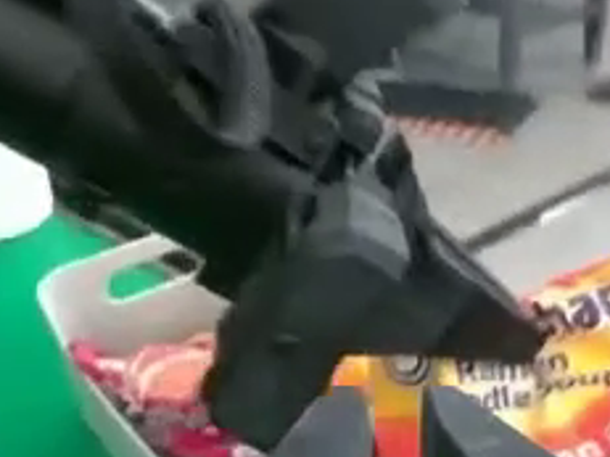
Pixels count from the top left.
How far does the surface at column 587, row 104 lie from the point of view of this shot?

Approximately 3.20 metres.

depth from camera for the surface at column 231, row 450

Approximately 0.32 metres.

From the camera, how far is the surface at column 444, row 117?

Approximately 3.16 metres.

Report the depth value at the surface at column 397, row 30.

Approximately 0.23 metres.

Please tell me the depth of the surface at column 40, row 194 as seen from the camera.

Approximately 0.68 metres.

